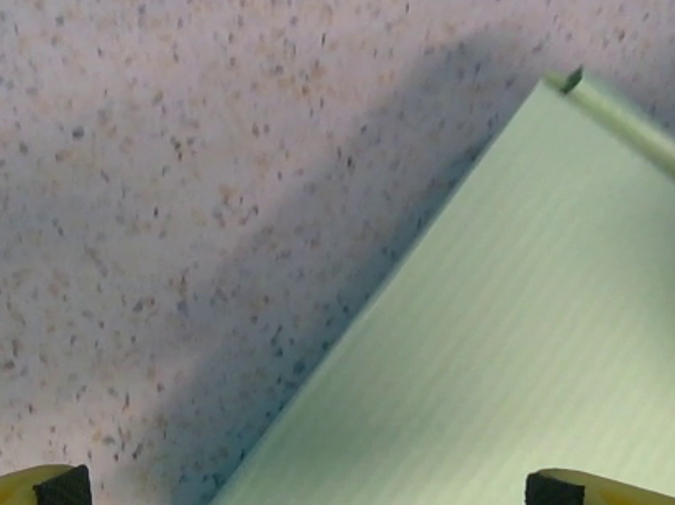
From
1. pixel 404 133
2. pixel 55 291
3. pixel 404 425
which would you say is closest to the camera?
pixel 404 425

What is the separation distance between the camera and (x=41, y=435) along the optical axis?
16.3cm

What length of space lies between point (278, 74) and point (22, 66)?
73 mm

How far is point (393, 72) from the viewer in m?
0.191

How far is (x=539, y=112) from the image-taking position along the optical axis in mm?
152

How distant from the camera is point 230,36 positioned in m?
0.186

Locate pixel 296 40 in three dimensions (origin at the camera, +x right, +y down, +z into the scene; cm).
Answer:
(-1.2, -6.2, 18.8)

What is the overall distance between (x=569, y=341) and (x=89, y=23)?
0.154m

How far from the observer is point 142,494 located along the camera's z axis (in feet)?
0.539

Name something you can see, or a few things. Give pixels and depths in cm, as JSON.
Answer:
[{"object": "paper box", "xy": [542, 364], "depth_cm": 14.2}]

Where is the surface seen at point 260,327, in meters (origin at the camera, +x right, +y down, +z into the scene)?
(-0.021, 0.021, 0.175)

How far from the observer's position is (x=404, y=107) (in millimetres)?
190

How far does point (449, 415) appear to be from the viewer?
139 millimetres

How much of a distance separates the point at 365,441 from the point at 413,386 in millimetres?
16

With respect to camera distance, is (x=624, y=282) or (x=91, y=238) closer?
(x=624, y=282)

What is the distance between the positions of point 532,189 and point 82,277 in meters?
0.117

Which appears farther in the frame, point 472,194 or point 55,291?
point 55,291

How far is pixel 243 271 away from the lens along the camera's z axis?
177 mm
